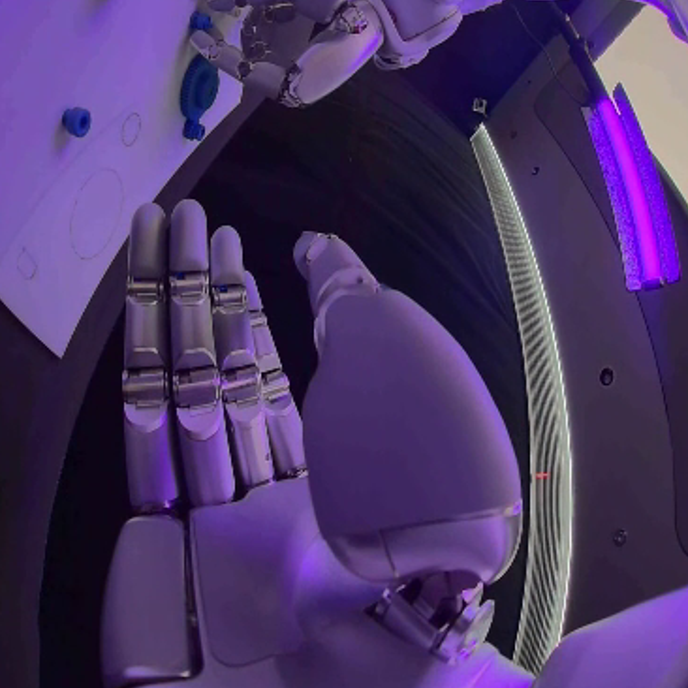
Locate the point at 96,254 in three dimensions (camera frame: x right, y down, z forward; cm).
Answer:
(-21.3, -6.0, 14.6)

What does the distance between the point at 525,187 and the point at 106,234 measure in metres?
2.845

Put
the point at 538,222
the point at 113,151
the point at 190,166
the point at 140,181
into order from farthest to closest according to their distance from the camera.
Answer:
1. the point at 538,222
2. the point at 190,166
3. the point at 140,181
4. the point at 113,151

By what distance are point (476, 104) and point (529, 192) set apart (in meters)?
1.321

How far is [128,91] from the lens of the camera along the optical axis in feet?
0.333

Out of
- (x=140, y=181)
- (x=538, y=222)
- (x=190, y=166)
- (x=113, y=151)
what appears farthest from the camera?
(x=538, y=222)

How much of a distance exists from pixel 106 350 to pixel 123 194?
0.166m

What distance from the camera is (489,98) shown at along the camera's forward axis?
2.239 m

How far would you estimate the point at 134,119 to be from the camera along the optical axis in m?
0.123

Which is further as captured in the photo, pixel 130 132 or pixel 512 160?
pixel 512 160

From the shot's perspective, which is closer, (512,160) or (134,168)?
(134,168)

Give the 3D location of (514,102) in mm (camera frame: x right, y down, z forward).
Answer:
(2018, -2150, 2004)

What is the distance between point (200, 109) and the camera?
19.3 cm

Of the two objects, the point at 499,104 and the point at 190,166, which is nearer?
the point at 190,166

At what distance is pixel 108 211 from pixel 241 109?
0.354 metres

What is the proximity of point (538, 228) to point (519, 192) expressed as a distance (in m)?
0.426

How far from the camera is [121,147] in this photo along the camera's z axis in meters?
0.124

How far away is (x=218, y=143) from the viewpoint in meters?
0.344

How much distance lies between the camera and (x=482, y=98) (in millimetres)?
2268

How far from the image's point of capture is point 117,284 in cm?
21.0

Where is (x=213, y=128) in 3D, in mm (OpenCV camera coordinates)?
(-183, -248, 277)

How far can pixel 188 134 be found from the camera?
205 mm

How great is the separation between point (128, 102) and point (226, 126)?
283mm
